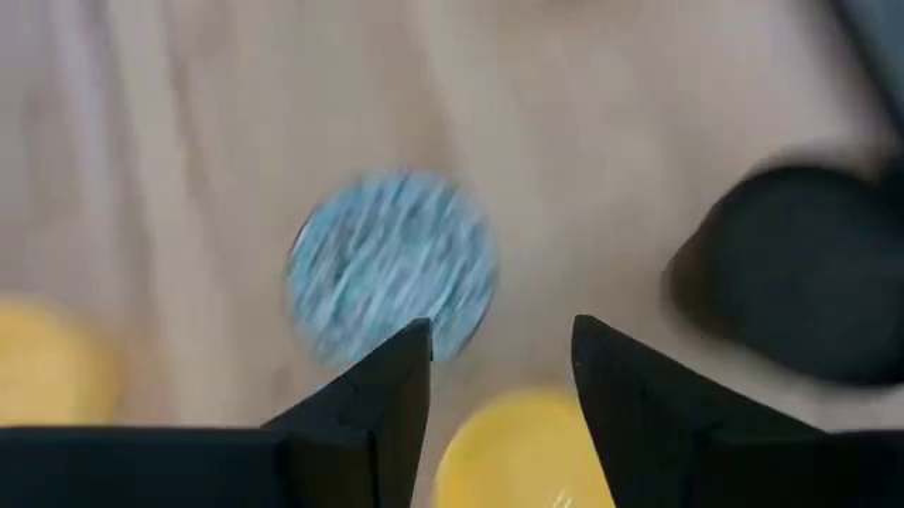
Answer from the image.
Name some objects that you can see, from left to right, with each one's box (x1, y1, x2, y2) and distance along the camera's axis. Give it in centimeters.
1. yellow round object: [0, 301, 120, 426]; 27.4 cm
2. blue white round coaster: [288, 171, 497, 365]; 27.6 cm
3. yellow round object: [434, 391, 614, 508]; 27.2 cm

